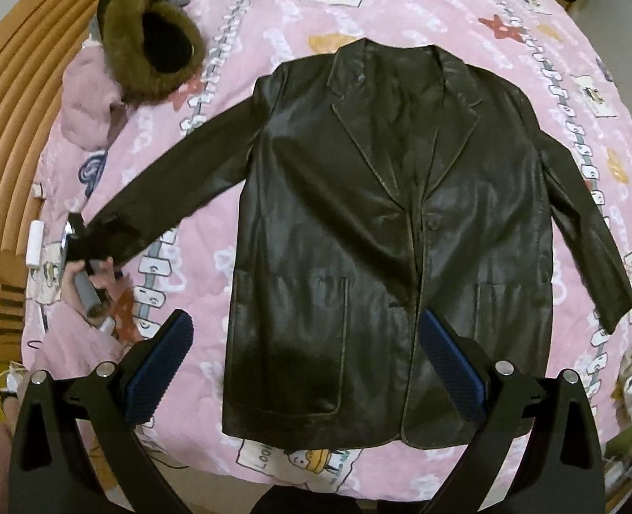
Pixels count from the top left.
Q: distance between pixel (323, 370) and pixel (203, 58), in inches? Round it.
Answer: About 30 in.
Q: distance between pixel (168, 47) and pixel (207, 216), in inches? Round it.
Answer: About 20 in.
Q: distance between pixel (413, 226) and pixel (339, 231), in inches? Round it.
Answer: About 5 in.
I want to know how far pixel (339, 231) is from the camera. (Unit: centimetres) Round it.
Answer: Approximately 42 cm.
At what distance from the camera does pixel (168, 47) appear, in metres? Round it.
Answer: Close to 0.48 m.
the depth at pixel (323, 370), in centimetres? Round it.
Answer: Looks like 39 cm.
